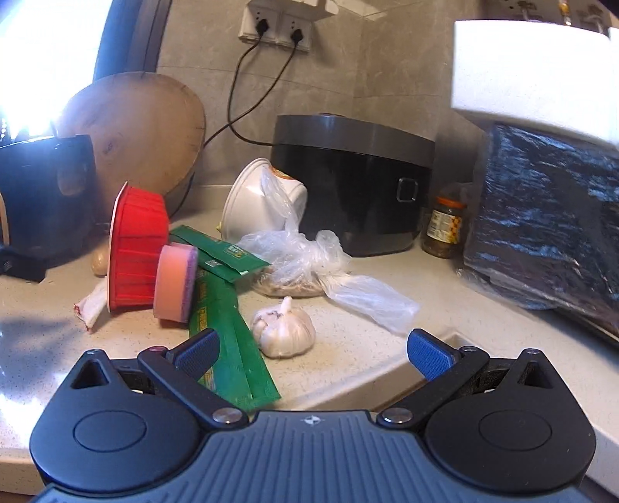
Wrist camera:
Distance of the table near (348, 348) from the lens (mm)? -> 250 millimeters
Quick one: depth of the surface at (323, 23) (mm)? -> 605 millimeters
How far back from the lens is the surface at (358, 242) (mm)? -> 459 millimeters
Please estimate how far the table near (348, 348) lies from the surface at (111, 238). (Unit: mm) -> 231 millimeters
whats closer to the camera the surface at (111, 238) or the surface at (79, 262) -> the surface at (111, 238)
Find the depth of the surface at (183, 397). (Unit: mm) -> 60 millimeters
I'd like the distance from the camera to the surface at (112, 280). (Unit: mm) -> 215 millimeters
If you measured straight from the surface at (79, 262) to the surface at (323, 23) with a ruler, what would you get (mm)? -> 820 millimeters
